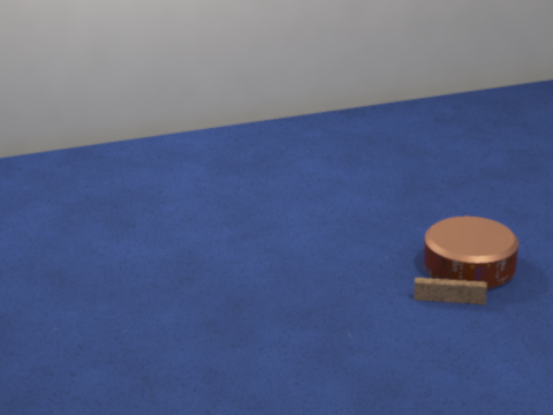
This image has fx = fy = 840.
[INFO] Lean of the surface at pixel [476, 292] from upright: 2°
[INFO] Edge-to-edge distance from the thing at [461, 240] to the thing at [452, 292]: 0.011 m
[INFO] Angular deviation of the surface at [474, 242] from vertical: 90°
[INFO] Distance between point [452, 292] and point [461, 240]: 0.056 m
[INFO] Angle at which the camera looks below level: 26°
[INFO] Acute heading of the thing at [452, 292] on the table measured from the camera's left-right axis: 11°
